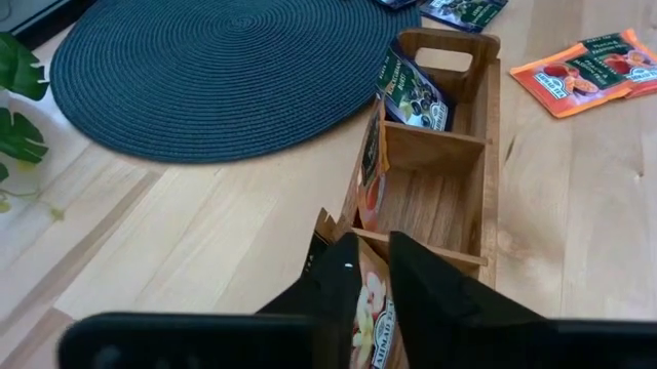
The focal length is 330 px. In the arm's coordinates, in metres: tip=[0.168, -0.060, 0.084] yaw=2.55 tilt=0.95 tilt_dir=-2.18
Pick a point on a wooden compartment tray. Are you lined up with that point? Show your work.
Wooden compartment tray: pixel (438, 205)
Going straight down, the gripper lands at: (344, 318)
Gap right in the picture: about 0.065 m
Gap up in the picture: about 0.073 m
Picture right, in the arm's axes = (cos(yaw), sin(yaw)) = (cos(2.55), sin(2.55)) = (-0.830, 0.558)
Picture up, in the arm's axes = (-sin(yaw), cos(yaw)) = (-0.558, -0.830)
Move = gap right * picture right + gap up * picture up = 0.065 * (-0.830, 0.558) + 0.073 * (-0.558, -0.830) = (-0.095, -0.024) m
New position = tip + move = (0.168, -0.060) + (-0.095, -0.024) = (0.073, -0.084) m
Length of the move = sqrt((-0.095)^2 + (-0.024)^2) = 0.098 m
Lined up (within 0.02 m)? 0.098 >= 0.02, so no
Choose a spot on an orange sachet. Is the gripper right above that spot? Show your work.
Orange sachet: pixel (569, 80)
Going straight down, the gripper lands at: (344, 318)
Gap right in the picture: about 0.197 m
Gap up in the picture: about 0.191 m
Picture right, in the arm's axes = (cos(yaw), sin(yaw)) = (cos(2.55), sin(2.55)) = (-0.830, 0.558)
Picture up, in the arm's axes = (-sin(yaw), cos(yaw)) = (-0.558, -0.830)
Move = gap right * picture right + gap up * picture up = 0.197 * (-0.830, 0.558) + 0.191 * (-0.558, -0.830) = (-0.270, -0.049) m
New position = tip + move = (0.168, -0.060) + (-0.270, -0.049) = (-0.102, -0.109) m
Length of the move = sqrt((-0.270)^2 + (-0.049)^2) = 0.274 m
Lined up (within 0.02 m)? 0.274 >= 0.02, so no
